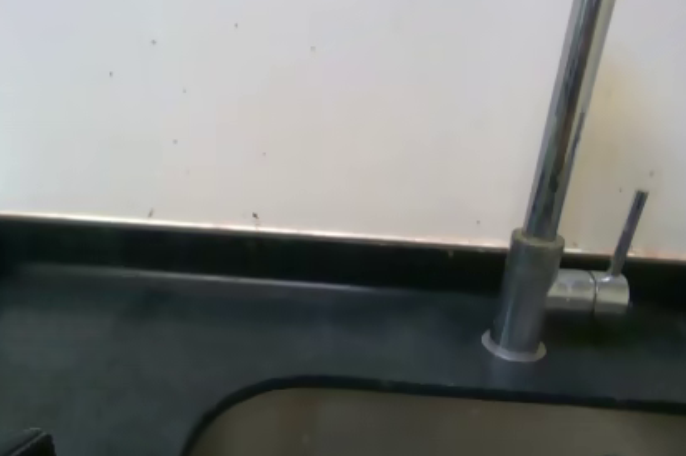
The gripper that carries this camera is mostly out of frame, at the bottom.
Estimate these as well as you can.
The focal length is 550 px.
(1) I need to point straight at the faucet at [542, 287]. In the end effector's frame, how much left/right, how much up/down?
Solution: 0.162 m right / 0.123 m down
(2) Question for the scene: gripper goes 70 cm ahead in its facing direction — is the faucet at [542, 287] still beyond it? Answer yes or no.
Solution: no
